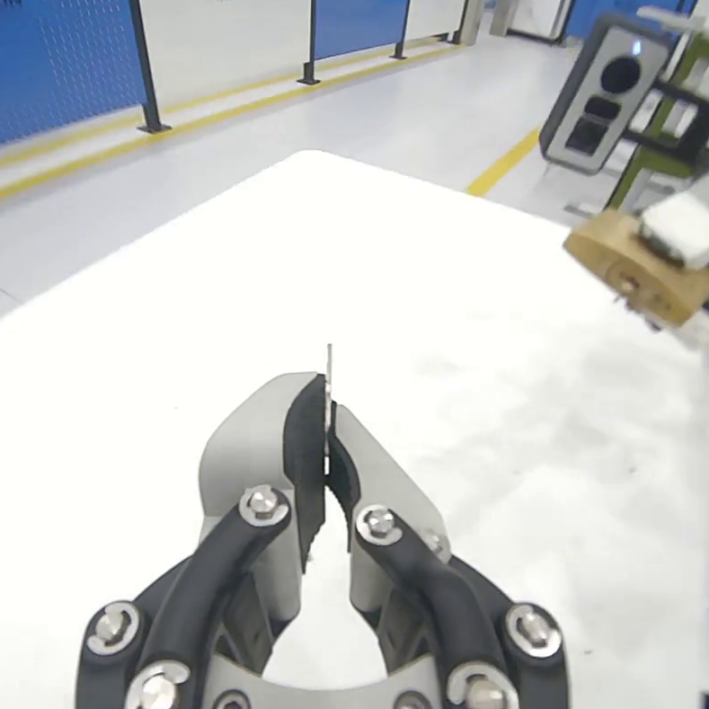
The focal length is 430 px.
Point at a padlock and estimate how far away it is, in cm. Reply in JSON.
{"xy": [639, 264], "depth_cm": 12.8}
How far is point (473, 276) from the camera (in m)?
0.484
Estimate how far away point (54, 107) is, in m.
1.756
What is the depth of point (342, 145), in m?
2.308
